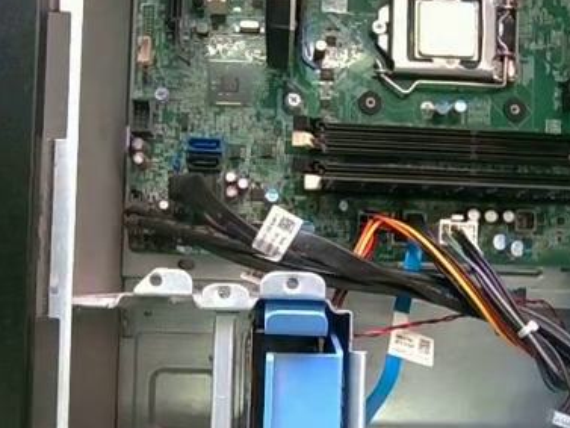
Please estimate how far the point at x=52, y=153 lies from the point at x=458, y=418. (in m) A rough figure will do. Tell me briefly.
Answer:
Around 0.25 m, point to point.
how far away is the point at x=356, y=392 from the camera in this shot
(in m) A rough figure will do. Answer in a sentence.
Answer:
The depth is 0.17 m.
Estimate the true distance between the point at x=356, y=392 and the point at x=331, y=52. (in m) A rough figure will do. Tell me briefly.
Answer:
Best guess: 0.20 m.
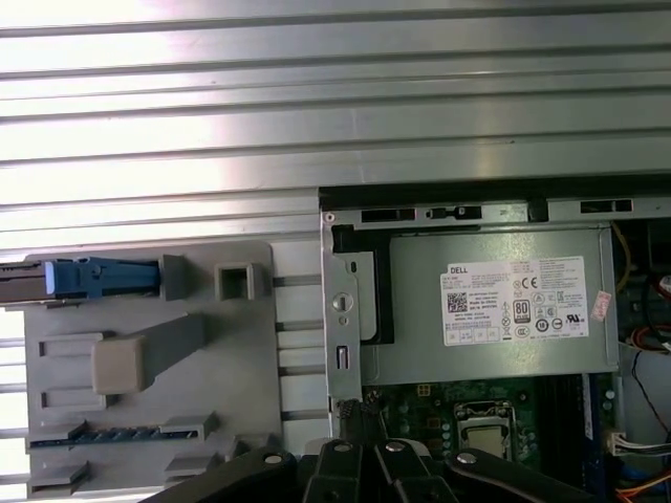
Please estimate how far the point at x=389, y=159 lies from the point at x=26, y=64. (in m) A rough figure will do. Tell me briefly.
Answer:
Around 0.34 m, point to point.
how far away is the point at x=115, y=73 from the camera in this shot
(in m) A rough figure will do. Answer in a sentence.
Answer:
The depth is 0.37 m.
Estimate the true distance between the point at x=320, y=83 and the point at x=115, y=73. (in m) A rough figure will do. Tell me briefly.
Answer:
Best guess: 0.19 m.
